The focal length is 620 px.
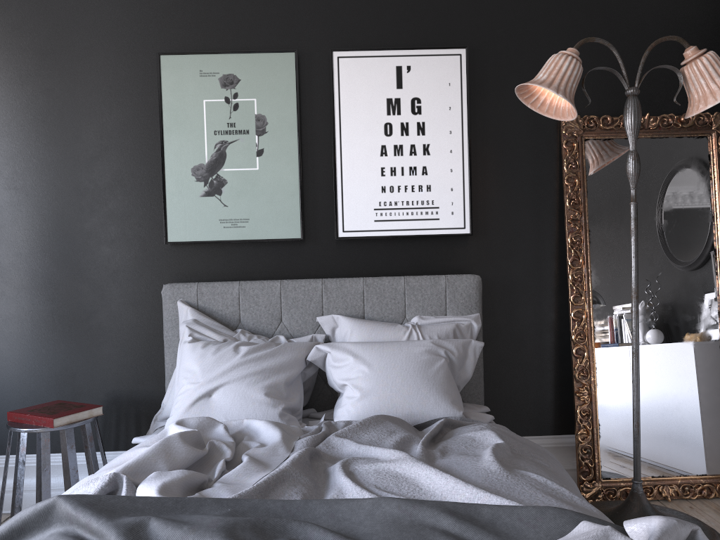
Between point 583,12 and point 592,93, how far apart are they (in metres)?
0.47

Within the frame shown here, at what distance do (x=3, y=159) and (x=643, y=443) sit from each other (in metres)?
3.97

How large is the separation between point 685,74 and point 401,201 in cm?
154

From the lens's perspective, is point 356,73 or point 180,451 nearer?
point 180,451

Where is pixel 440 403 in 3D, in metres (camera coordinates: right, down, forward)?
(0.37, 0.55, 2.86)

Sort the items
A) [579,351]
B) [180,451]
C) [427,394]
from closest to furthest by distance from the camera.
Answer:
[180,451] < [427,394] < [579,351]

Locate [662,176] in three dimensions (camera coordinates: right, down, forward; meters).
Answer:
(1.75, -0.61, 3.59)

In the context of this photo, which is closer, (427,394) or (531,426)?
(427,394)

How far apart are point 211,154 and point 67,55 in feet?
3.27

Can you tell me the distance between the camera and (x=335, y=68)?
11.6 feet

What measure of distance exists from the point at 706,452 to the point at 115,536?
10.7ft

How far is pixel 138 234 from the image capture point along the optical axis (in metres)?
3.59

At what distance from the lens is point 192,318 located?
331cm

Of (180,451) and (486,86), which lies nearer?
(180,451)

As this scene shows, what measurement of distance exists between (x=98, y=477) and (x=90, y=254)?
200 centimetres

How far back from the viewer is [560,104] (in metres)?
3.02

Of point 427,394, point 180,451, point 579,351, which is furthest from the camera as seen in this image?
point 579,351

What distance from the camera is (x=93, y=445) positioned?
3008 mm

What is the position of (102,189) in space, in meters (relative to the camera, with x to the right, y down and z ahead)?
(-1.48, -0.53, 3.57)

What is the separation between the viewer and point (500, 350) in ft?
12.0

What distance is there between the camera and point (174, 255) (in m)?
3.60

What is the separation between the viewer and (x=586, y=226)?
3.55 metres

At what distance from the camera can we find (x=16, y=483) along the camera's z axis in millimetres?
3123
